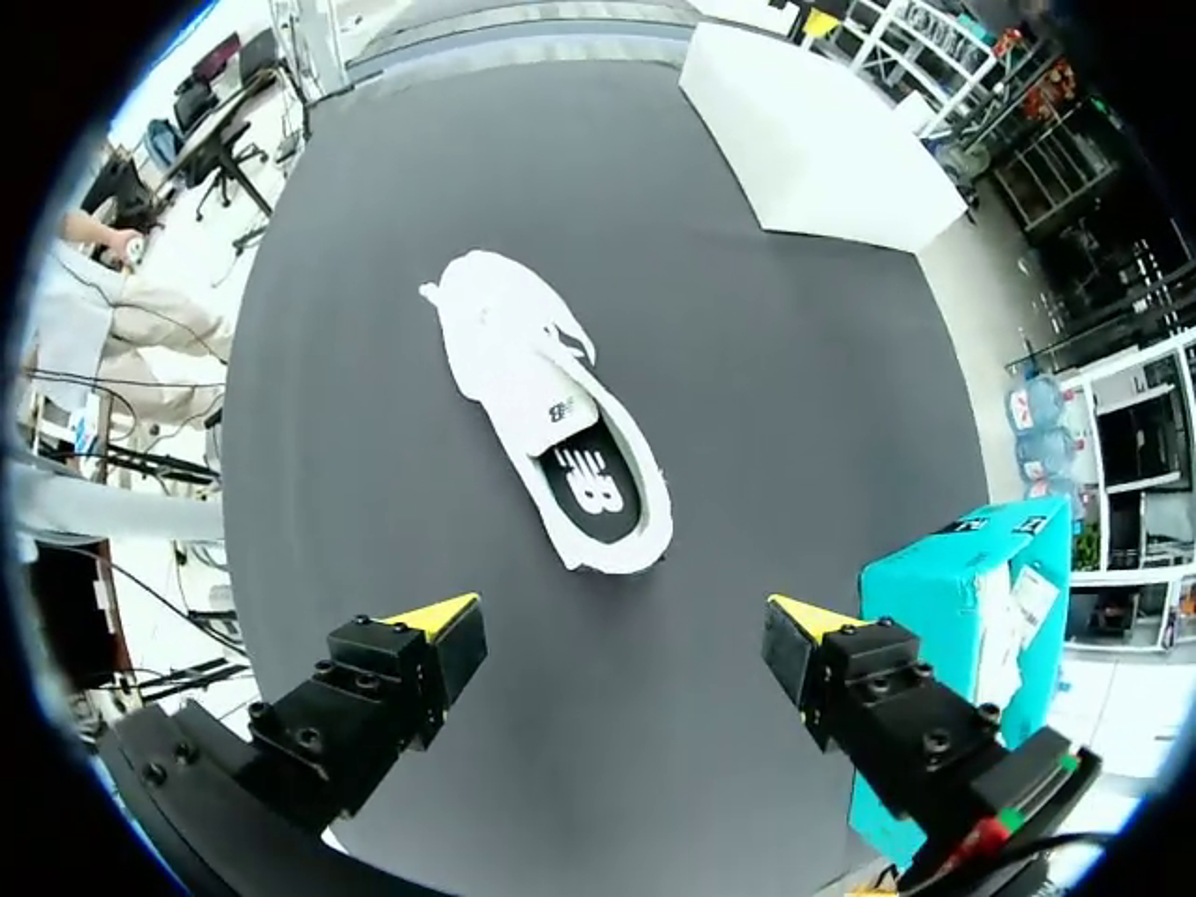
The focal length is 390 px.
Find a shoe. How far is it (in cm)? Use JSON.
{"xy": [520, 354], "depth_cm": 24.6}
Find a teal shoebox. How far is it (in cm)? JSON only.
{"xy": [924, 587], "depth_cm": 25.2}
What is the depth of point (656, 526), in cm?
24.7
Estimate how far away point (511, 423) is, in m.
0.24
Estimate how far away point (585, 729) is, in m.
0.29
